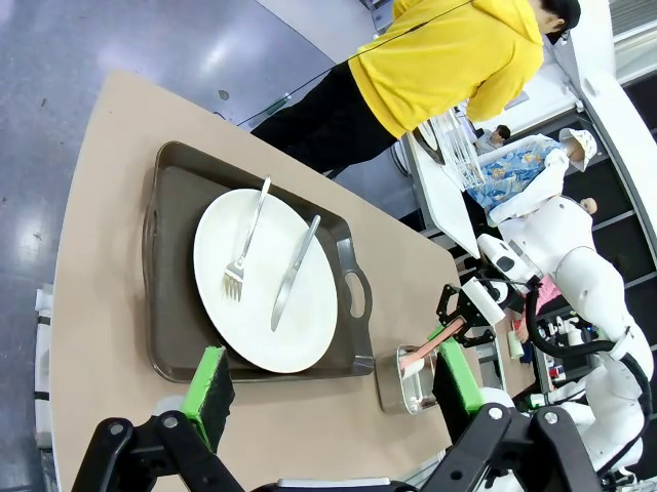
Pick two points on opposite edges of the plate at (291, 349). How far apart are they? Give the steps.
Physical size ≈ 25.3 cm
Edge pixels: (222, 195), (308, 367)
Size in pixels = √((308 - 222)² + (367 - 195)²) = 192 px
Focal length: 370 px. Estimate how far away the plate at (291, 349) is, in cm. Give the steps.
Depth = focal length · physical size / size in pixels = 370 · 25.3 / 192 = 48.8 cm
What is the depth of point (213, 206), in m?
0.445
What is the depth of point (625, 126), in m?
3.508
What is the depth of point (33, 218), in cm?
92.0
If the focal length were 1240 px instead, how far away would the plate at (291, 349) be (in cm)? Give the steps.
Depth = focal length · physical size / size in pixels = 1240 · 25.3 / 192 = 163.4 cm
